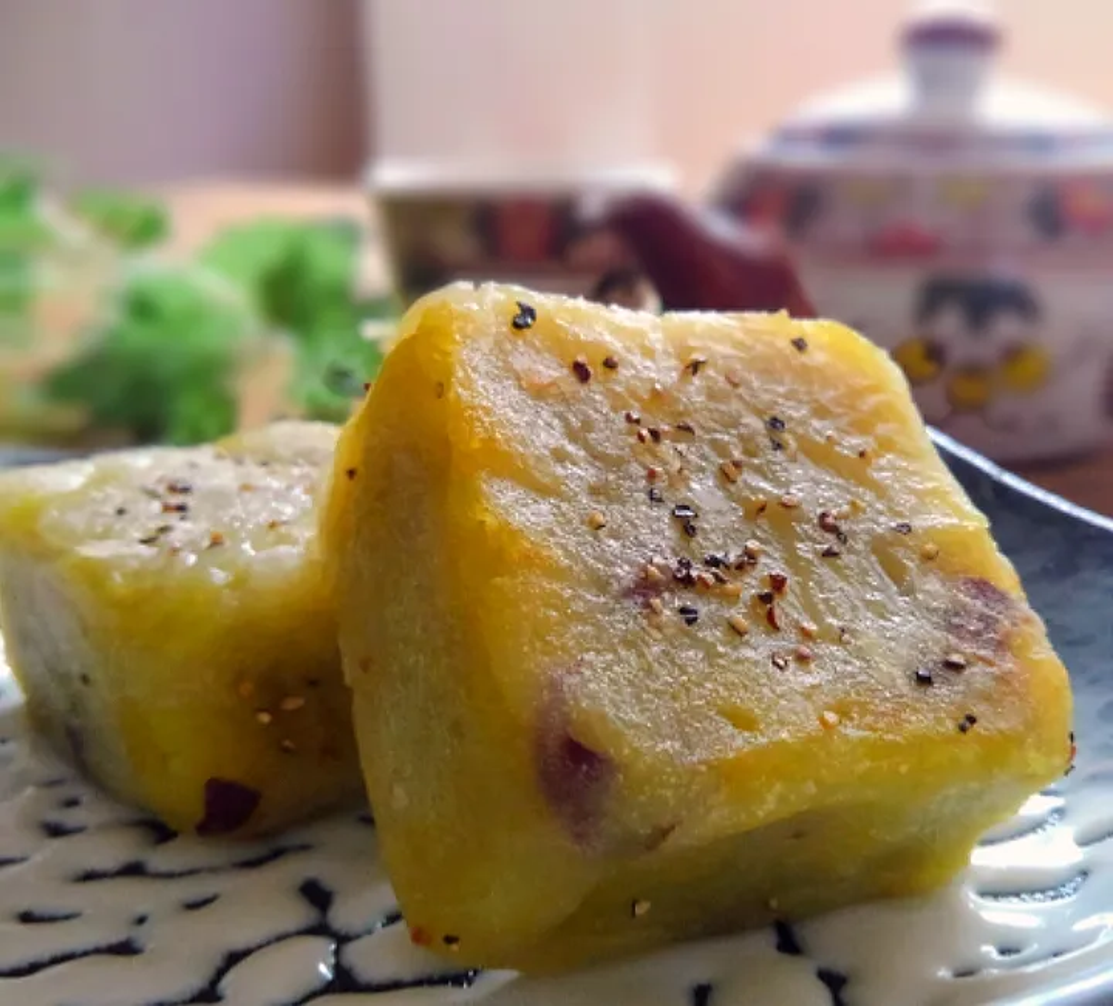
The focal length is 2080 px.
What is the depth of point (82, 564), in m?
0.165
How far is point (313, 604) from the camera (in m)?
0.164
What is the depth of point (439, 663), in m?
0.147
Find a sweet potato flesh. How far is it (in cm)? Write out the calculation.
Pixel: (665, 626)
Opposite edges: (337, 484), (1036, 787)
Size in pixels = √((1036 − 337)² + (787 − 484)²) = 762 px
Physical size ≈ 5.5 cm
Distance from the camera = focal length × physical size ÷ size in pixels = 2080 × 5.5 ÷ 762 = 15.0 cm
